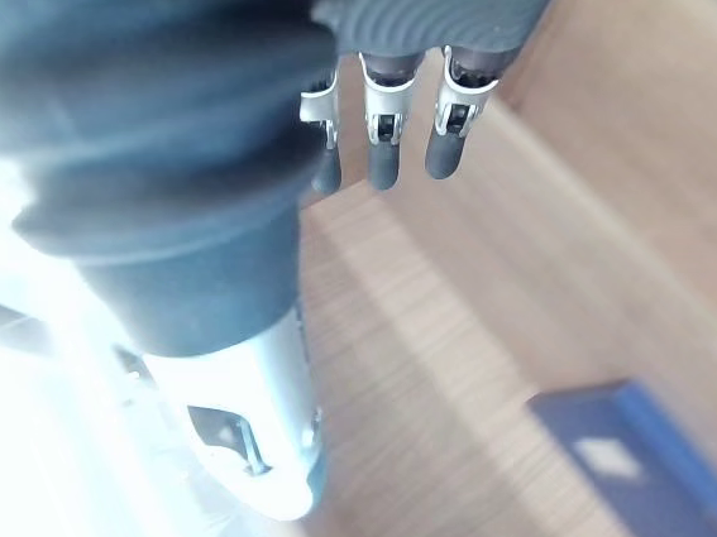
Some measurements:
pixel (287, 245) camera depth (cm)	10
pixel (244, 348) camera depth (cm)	11
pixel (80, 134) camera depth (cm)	5
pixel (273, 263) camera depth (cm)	10
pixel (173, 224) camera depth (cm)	6
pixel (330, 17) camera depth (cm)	8
